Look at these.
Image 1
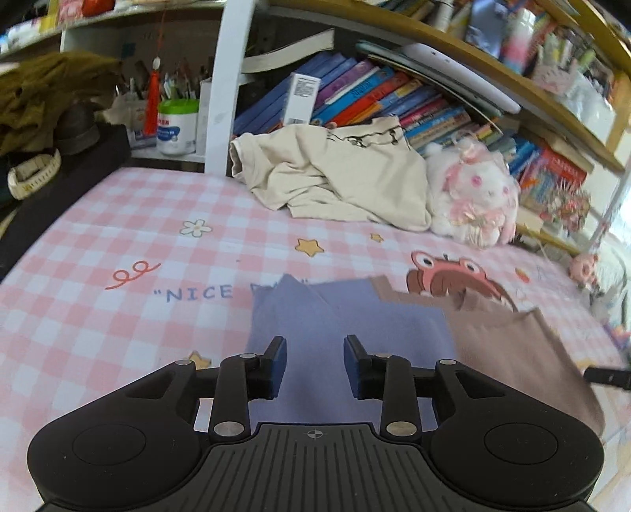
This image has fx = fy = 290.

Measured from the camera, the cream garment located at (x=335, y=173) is forty-one centimetres away.
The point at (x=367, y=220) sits forty-three centimetres from the camera.
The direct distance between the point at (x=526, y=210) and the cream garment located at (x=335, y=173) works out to forty-six centimetres.
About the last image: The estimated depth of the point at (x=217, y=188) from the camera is forty-one centimetres.
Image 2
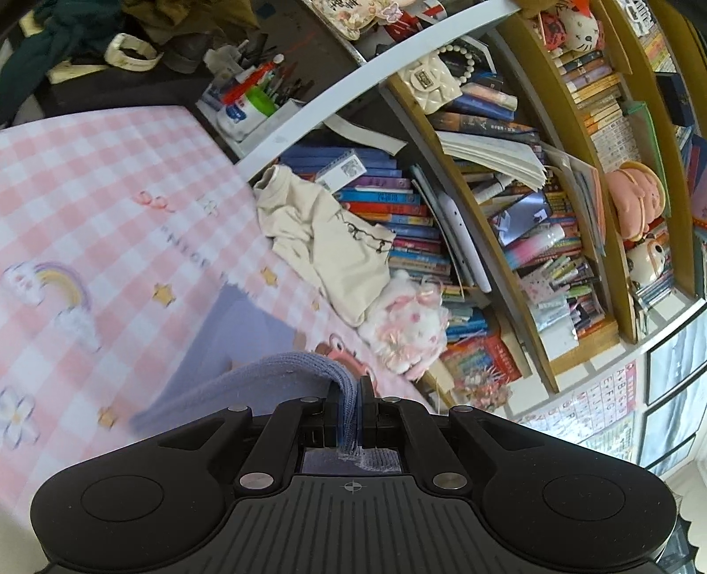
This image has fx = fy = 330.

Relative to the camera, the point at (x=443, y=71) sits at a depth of forty-five centimetres.
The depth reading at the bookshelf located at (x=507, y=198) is sixty-one centimetres.
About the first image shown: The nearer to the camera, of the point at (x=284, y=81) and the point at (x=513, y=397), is the point at (x=513, y=397).
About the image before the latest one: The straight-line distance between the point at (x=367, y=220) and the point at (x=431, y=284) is fourteen centimetres.
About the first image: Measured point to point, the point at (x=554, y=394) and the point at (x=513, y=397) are thirty centimetres apart.
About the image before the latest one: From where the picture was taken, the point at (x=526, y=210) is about fifty-three centimetres away.
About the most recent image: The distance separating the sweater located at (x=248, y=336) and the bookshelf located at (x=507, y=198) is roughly fifty-seven centimetres.
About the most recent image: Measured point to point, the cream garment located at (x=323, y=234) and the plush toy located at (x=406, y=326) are twenty-three centimetres apart.
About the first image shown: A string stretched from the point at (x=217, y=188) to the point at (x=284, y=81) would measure twenty-two centimetres.
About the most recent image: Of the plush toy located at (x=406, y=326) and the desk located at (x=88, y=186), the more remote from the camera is the plush toy.
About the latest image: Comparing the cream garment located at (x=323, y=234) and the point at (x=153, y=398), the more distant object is the cream garment located at (x=323, y=234).
